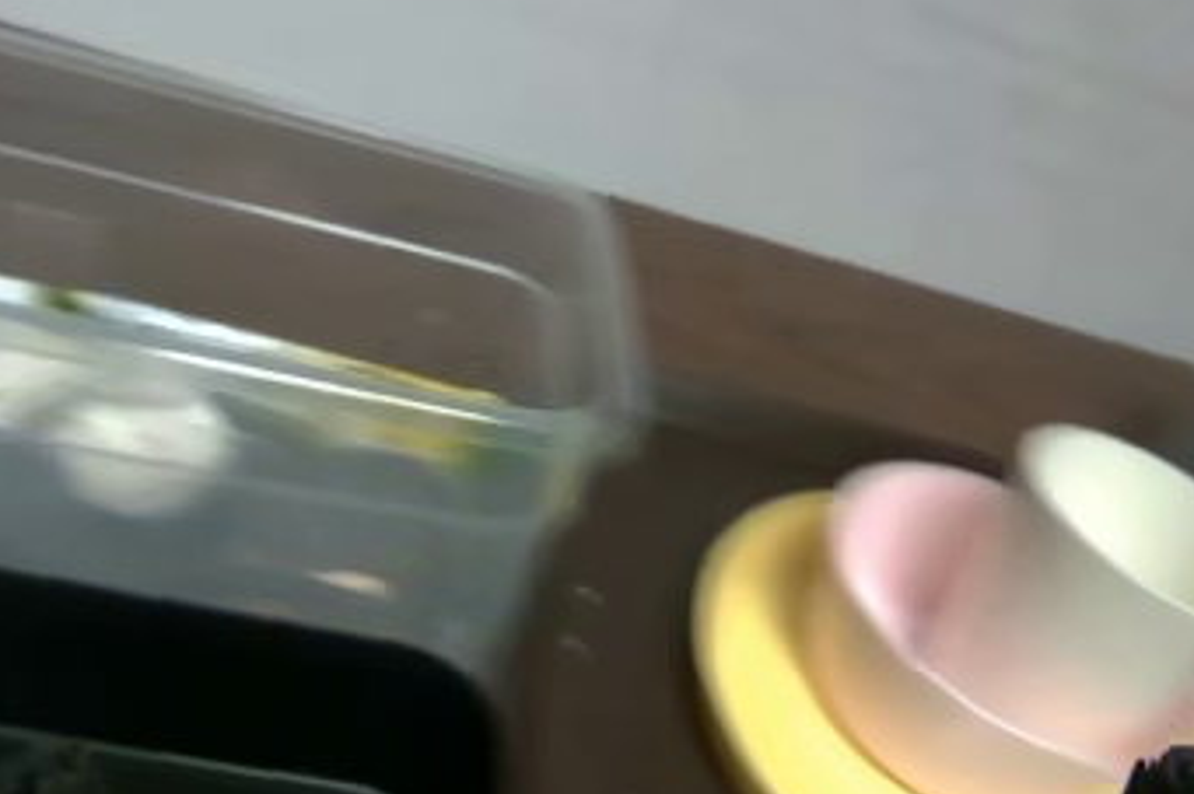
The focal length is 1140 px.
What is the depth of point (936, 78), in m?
0.58
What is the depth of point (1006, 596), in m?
0.32
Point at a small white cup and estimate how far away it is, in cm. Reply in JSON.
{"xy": [1125, 592], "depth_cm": 28.4}
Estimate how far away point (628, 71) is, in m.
0.58
